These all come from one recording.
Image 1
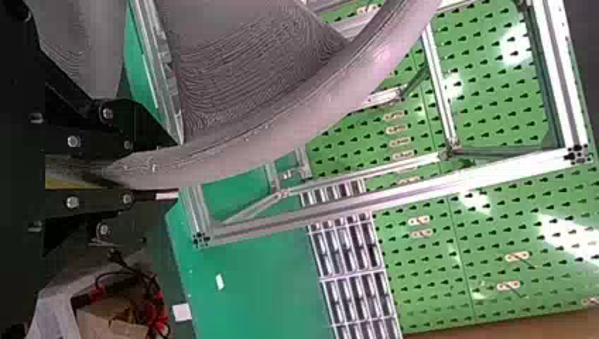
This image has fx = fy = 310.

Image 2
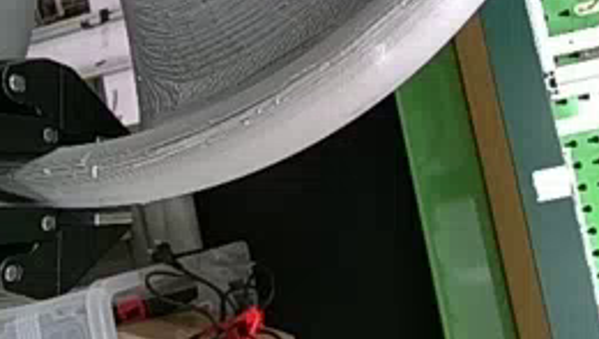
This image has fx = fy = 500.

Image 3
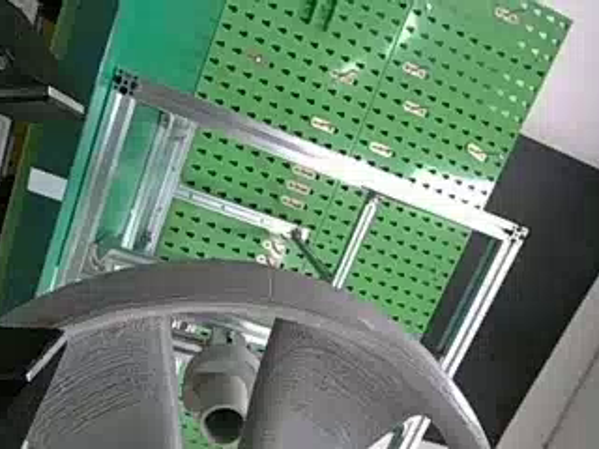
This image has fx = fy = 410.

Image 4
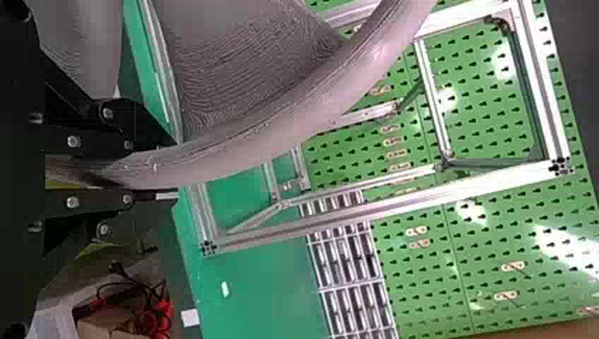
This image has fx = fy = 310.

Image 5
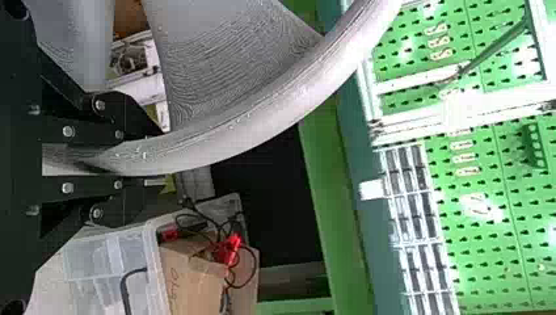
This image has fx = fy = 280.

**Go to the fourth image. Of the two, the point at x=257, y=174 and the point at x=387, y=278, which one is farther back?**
The point at x=387, y=278.

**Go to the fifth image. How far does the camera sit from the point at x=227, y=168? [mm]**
About 1332 millimetres from the camera.

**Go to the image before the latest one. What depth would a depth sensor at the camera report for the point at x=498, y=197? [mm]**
The camera is 1106 millimetres from the point at x=498, y=197.

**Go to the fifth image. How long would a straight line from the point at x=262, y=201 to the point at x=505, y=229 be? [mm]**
I get 943 millimetres.

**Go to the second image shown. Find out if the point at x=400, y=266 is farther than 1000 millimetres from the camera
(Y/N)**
Y

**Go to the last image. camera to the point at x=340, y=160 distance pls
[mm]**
434 millimetres or so.

